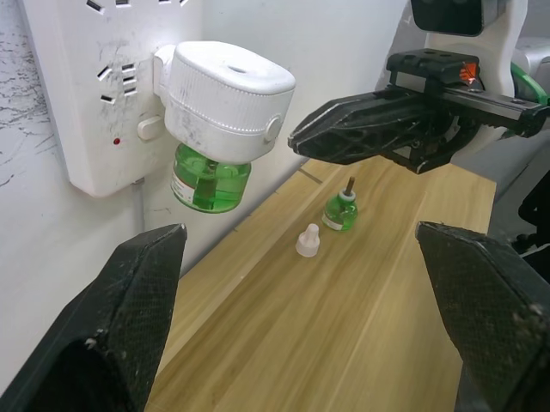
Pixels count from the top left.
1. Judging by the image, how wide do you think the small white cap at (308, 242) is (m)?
0.028 m.
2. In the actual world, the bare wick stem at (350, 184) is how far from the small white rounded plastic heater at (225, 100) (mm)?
305 mm.
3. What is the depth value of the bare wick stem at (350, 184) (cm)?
42.6 cm.
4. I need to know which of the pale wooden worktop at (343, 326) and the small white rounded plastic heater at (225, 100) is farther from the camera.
The pale wooden worktop.
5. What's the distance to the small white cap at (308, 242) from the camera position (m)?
0.406 m.
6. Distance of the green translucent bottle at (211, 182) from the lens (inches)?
7.0 in.
